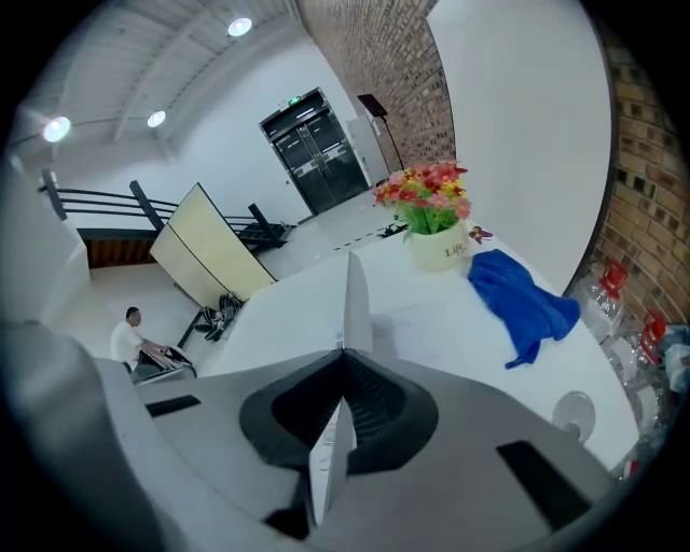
From this vantage point, how far off is point (472, 348), in meters? Reply in plain English.
Looks like 0.17 m.
Estimate how far from the lens point (288, 166) is. [meters] Reply in plain English.
About 4.15 m from the camera.
Depth estimate for point (286, 159), please. [meters] Reply in plain English.
Around 4.02 m.
